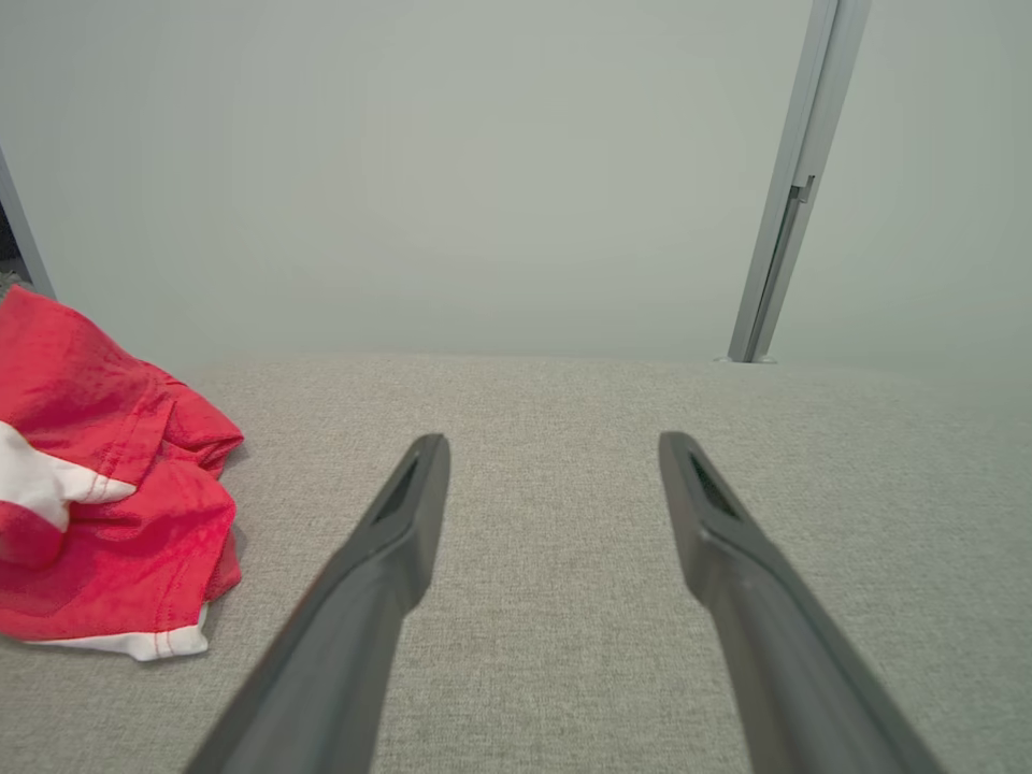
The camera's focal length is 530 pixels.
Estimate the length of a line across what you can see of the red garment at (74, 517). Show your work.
Real size ≈ 14.8 cm
Edge pixels: (7, 634), (160, 370)
Size in the image = √((160 − 7)² + (634 − 370)²) = 305 px
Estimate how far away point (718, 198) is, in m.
0.691
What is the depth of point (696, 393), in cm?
42.6
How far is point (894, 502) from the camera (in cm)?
31.3
